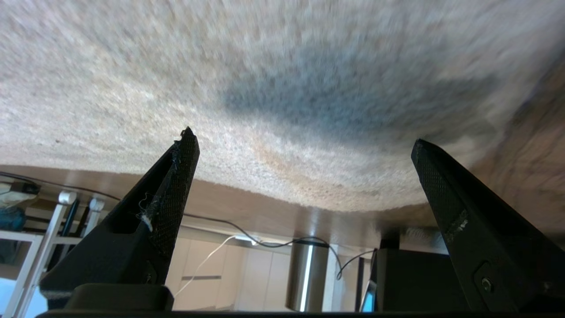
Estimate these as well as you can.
**Question:** The point at (228,28) is how far from the point at (483,22)?
a: 2 inches
b: 3 inches
**Answer:** b: 3 inches

**Question:** Guess how far the point at (267,13) is from the lens.
**Answer:** 4 inches.

**Question:** At what distance from the camera does the point at (443,38) appear?
a: 2 inches
b: 3 inches
**Answer:** b: 3 inches

**Question:** How far does the camera sit from the point at (228,28)?
a: 2 inches
b: 4 inches
**Answer:** b: 4 inches

